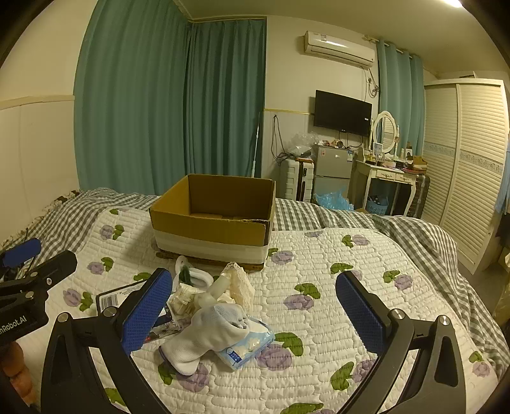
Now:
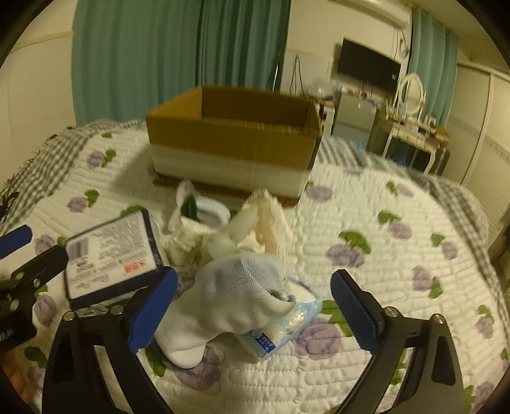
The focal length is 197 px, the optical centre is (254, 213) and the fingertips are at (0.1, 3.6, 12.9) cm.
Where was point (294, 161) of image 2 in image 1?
[253, 241]
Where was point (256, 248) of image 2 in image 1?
[228, 301]
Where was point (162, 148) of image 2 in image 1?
[162, 233]
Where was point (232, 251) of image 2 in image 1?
[212, 303]
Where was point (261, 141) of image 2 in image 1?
[229, 229]
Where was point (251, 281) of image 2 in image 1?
[219, 316]
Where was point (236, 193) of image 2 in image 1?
[217, 263]
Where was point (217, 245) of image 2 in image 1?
[204, 300]
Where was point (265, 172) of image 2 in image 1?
[235, 249]
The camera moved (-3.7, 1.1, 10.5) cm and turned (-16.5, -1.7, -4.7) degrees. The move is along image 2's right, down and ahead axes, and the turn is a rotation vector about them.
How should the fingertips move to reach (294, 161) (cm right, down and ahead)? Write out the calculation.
Match in image 1: (253, 241)
Lens distortion: small
Corrected for the turn = (253, 241) rotated by (16.5, 1.7, 4.7) degrees = (259, 184)
Disparity in x = 259 − 294 = -35 px
Pixels from centre = 259 − 254 = 5 px
Depth = (focal length × move right − pixels from centre × move ahead) / disparity = (197 × (-3.7) − 5 × 10.5) / (-35) = (-728.9 − 52.5) / (-35) = -781.4 / (-35) = 22.3 cm
Right of the camera ≈ 4.7 cm
Down from the camera ≈ -6.1 cm
Offset = (right, down, depth) − fingertips = (4.7, -6.1, 22.3) − (0.1, 3.6, 12.9) = (4.6, -9.7, 9.4) cm
Would the fingertips close on that exact spot? no
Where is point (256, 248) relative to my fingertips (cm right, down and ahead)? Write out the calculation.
Match in image 1: (228, 301)
Lens distortion: too large to triangulate
Depth by eye ≈ 18.2 cm
Right of the camera = (x − centre x) × depth / focal length = (256 − 254) × 18.2 / 197 = 0.2 cm
Down from the camera = (y − centre y) × depth / focal length = (248 − 213) × 18.2 / 197 = 3.2 cm
Offset = (right, down, depth) − fingertips = (0.2, 3.2, 18.2) − (0.1, 3.6, 12.9) = (0.1, -0.4, 5.3) cm
Would the fingertips close on that exact spot? no
